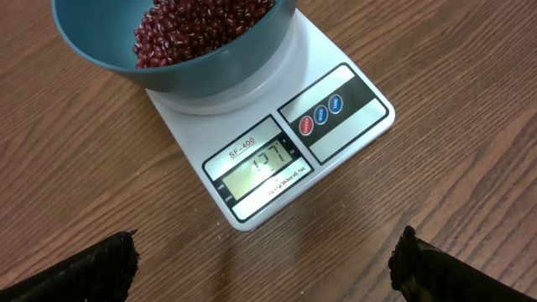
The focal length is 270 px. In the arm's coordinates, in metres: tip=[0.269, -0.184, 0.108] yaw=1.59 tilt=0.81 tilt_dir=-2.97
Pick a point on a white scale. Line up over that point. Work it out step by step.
White scale: pixel (348, 117)
Where the gripper would land: (292, 248)
Error right in the picture ≈ 0.046 m
Error up in the picture ≈ 0.095 m
Picture right, in the arm's axes = (cos(yaw), sin(yaw)) = (cos(1.59), sin(1.59)) = (-0.019, 1.000)
Picture up, in the arm's axes = (-sin(yaw), cos(yaw)) = (-1.000, -0.019)
Move = error right · picture right + error up · picture up = 0.046 · (-0.019, 1.000) + 0.095 · (-1.000, -0.019) = (-0.096, 0.044) m
New position = tip + move = (0.269, -0.184) + (-0.096, 0.044) = (0.173, -0.140) m
Length of the move = √((-0.096)² + 0.044²) = 0.106 m
Already lined up (within 0.02 m)? 0.106 ≥ 0.02, so no
